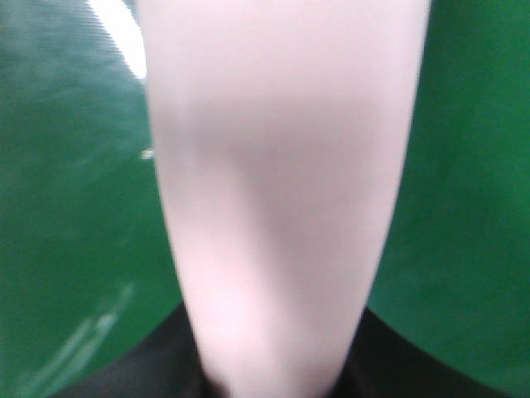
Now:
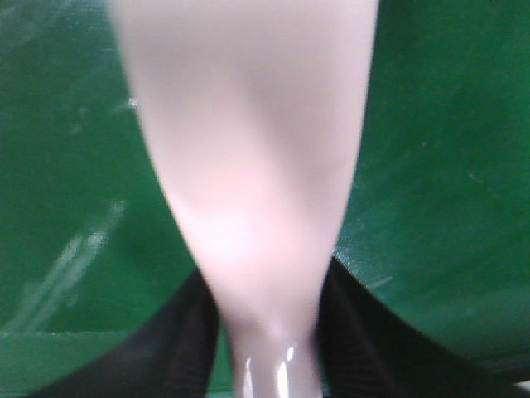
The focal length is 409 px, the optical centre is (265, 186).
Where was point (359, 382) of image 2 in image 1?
on the gripper
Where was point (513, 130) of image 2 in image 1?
[470, 242]
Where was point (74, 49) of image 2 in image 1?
[132, 189]
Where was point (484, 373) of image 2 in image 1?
on the gripper
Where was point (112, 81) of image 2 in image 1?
[157, 211]
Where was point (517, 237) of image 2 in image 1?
[489, 331]
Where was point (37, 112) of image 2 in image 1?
[98, 233]
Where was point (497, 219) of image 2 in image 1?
[469, 315]
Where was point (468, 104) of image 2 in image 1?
[431, 223]
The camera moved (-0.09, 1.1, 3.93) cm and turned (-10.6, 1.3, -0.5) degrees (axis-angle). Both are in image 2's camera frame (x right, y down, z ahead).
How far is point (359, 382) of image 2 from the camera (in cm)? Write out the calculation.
Match in image 1: it moves with the camera, so can't triangulate
Depth by eye ≈ 8.5 cm
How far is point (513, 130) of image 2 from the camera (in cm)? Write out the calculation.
Match in image 1: (470, 242)
Lens distortion: small
With the camera's turn undone = (470, 242) rotated by (10.6, -1.3, 0.5) degrees = (457, 167)
Parallax in x = 457 - 513 = -56 px
Pixels from centre = 457 - 265 = 192 px
Depth = (focal length · move right - pixels from centre · move ahead) / parallax = (409 · (-0.09) - 192 · 3.93) / (-56) = (-36.81 - 754.56) / (-56) = -791.37 / (-56) = 14.1 cm
